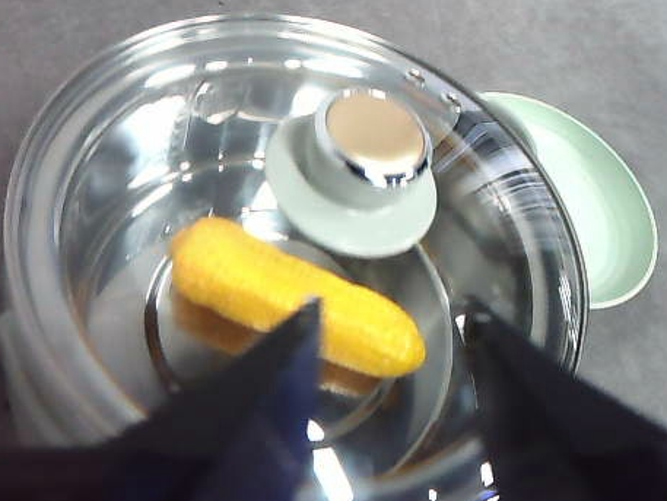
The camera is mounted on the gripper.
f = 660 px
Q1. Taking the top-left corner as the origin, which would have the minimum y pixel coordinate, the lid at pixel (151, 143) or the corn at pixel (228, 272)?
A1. the lid

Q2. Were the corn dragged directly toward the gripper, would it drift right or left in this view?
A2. right

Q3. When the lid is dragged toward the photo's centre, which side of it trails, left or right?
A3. left

